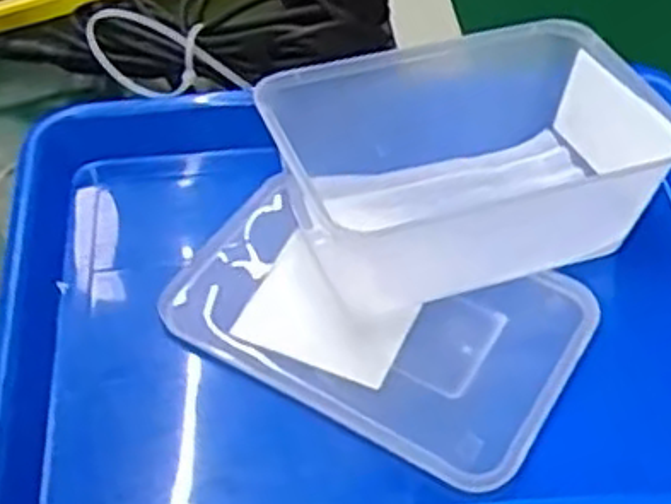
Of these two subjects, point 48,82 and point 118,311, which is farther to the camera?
point 48,82

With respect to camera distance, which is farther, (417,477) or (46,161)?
(46,161)

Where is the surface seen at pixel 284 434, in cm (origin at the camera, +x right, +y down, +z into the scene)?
(-2.1, 7.3, 40.1)

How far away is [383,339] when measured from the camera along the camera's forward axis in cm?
42.8

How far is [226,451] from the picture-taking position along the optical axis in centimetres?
39.8

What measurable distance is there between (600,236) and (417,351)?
97mm

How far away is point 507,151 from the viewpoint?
507 mm

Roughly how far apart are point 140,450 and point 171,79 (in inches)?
8.75

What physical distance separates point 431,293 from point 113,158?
0.590 ft

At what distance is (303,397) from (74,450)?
96 millimetres

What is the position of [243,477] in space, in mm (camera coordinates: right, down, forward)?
(-36, 89, 393)

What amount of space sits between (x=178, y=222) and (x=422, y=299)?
0.432 ft

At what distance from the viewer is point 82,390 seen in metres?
0.422

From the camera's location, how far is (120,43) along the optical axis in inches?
20.39

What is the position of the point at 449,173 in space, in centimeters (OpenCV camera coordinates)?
(5.6, -3.9, 49.5)

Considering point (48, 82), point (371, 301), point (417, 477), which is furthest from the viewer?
point (48, 82)

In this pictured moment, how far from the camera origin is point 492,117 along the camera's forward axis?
50.3cm

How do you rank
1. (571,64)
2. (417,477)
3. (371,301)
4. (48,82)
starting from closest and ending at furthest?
(417,477)
(371,301)
(571,64)
(48,82)

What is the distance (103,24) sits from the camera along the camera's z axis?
1.666 feet

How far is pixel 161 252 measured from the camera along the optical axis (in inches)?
18.83

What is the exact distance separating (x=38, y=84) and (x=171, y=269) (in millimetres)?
150

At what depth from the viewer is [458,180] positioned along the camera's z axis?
49.0 cm
